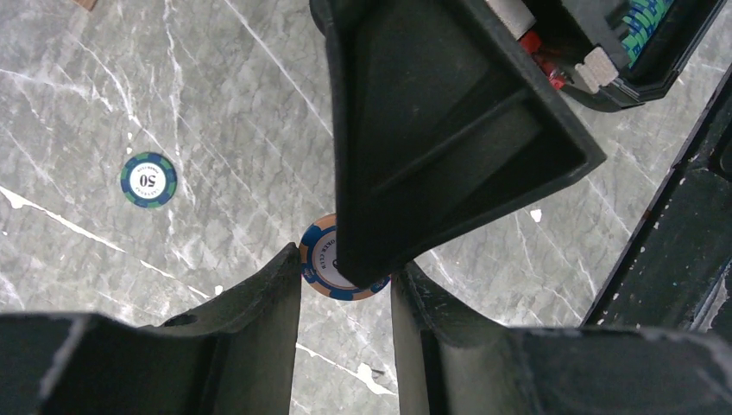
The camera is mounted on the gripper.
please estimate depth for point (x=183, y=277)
The distance between the lens and point (x=183, y=277) is 27.7 cm.
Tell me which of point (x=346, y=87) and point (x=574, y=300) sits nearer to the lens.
Comparing how far point (x=346, y=87) and point (x=574, y=300) are from the camera, the nearer is point (x=346, y=87).
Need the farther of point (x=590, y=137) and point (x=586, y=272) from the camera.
As for point (x=590, y=137) and point (x=586, y=272), the farther away is point (x=586, y=272).
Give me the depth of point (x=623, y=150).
Seen from the camera, point (x=623, y=150) lies at a depth of 27.8 cm.
